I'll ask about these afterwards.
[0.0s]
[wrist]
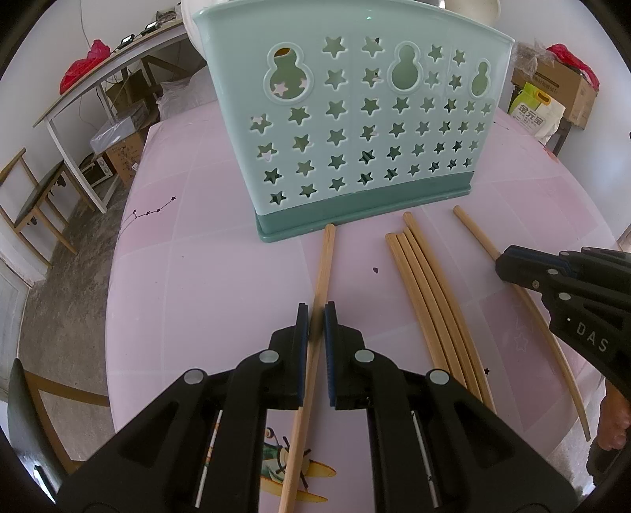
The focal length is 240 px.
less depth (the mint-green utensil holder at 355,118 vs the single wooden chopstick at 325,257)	The mint-green utensil holder.
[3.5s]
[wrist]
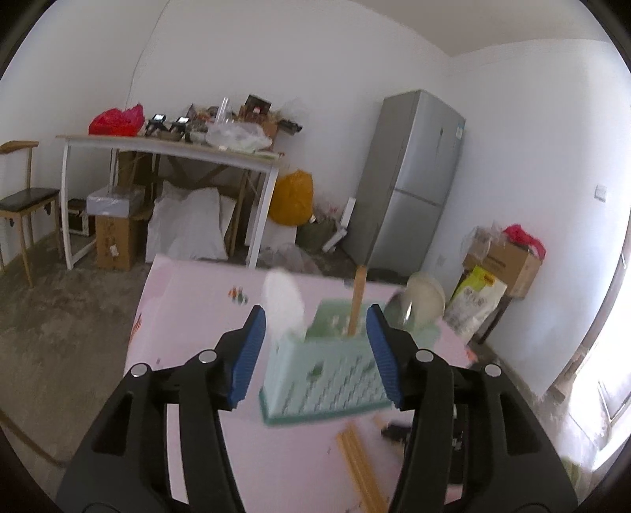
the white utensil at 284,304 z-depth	0.184 m.
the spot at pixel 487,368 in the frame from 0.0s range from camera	0.103 m.
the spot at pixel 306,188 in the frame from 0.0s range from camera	0.139 m.
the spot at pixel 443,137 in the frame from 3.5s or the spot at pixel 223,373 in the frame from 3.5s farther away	The spot at pixel 443,137 in the frame from 3.5s.
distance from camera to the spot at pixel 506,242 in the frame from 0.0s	0.152 m.
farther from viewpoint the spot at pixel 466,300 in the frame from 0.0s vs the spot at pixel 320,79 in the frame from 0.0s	The spot at pixel 466,300 in the frame from 0.0s.
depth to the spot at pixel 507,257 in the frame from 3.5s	1.114 m.
